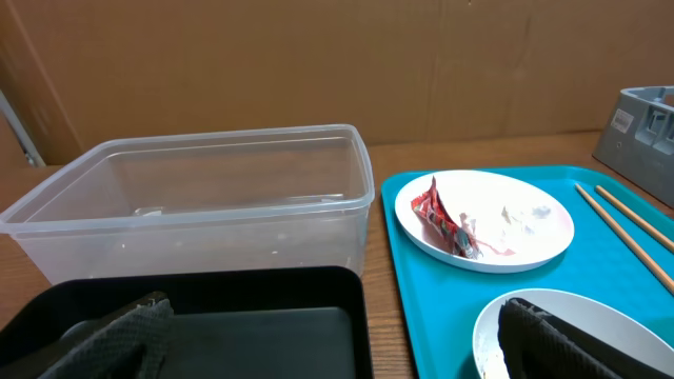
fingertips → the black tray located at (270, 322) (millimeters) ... 214
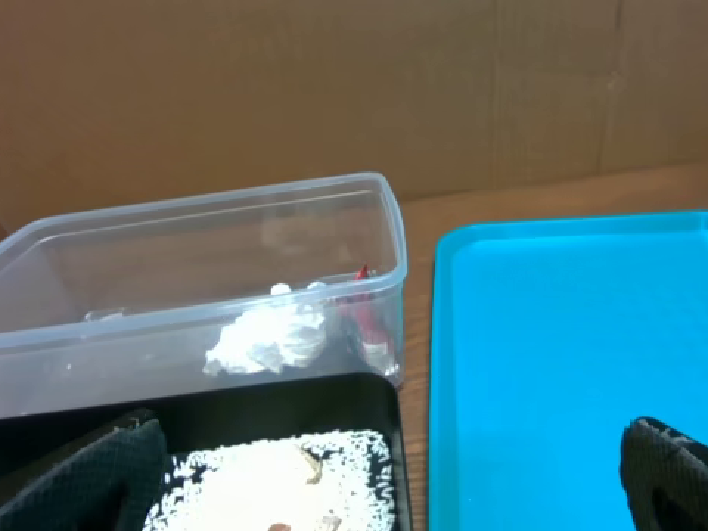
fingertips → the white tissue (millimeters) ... 202
